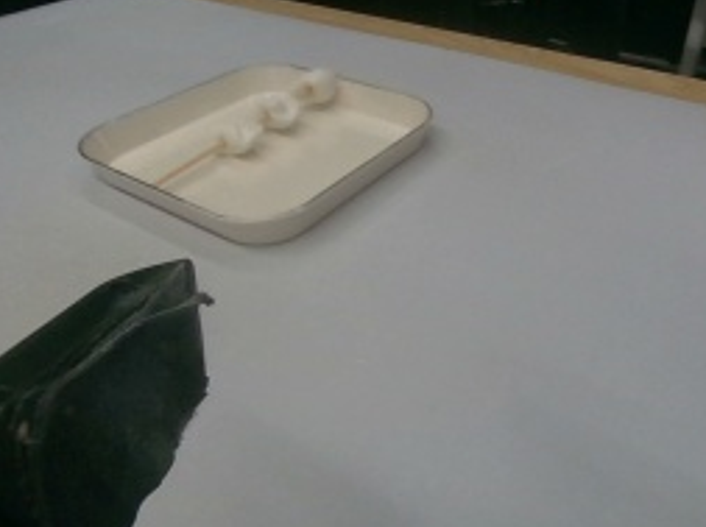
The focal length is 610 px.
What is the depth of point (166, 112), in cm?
35.7
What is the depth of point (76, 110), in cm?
39.1
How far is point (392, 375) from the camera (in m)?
0.21
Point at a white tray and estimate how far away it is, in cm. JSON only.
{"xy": [255, 196], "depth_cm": 30.2}
